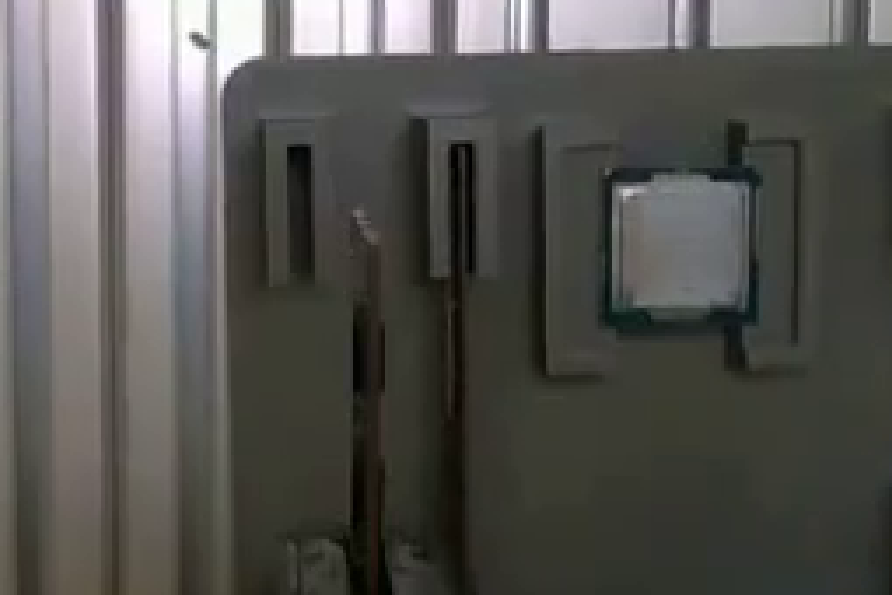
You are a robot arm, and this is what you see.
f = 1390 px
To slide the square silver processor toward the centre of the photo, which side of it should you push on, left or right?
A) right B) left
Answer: A
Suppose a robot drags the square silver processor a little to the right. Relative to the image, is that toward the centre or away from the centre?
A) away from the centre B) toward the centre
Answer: A
